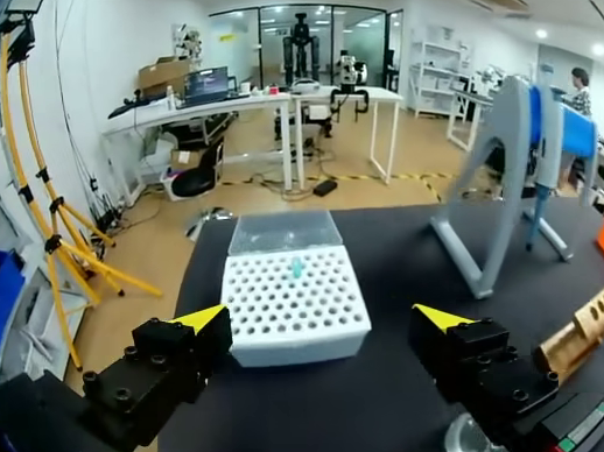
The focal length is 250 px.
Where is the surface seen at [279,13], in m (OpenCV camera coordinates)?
(-0.595, -4.559, 3.847)

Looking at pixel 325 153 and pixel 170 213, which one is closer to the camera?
pixel 170 213

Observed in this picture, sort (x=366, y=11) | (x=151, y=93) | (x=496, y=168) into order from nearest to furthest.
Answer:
(x=496, y=168) < (x=151, y=93) < (x=366, y=11)

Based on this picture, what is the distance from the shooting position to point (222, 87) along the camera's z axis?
1591 millimetres

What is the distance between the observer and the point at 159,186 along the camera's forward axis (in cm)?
213.2

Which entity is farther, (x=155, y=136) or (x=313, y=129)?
(x=313, y=129)

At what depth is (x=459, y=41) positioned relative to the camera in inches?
115.45

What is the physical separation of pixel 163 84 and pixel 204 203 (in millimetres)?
1650

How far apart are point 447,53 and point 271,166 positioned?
13.230ft

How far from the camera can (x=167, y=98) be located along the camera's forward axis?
1.377 meters

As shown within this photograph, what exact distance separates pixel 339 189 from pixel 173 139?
76.38 inches

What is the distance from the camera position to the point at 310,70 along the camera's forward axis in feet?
8.827

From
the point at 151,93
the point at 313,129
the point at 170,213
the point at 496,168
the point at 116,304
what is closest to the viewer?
the point at 116,304

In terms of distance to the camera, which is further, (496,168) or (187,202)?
(187,202)

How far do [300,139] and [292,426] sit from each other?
5.588 ft

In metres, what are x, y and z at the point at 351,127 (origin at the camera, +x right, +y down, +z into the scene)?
(0.670, -1.357, 3.173)

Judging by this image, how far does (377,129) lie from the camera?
3056 millimetres

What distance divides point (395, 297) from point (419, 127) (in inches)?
147.33

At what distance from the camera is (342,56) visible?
1.363 metres

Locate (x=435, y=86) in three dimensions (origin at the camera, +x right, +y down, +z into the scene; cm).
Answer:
(237.7, -252.5, 348.1)

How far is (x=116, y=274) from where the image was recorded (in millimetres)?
994

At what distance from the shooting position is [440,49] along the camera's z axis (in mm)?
3131

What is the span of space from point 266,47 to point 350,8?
2084 mm
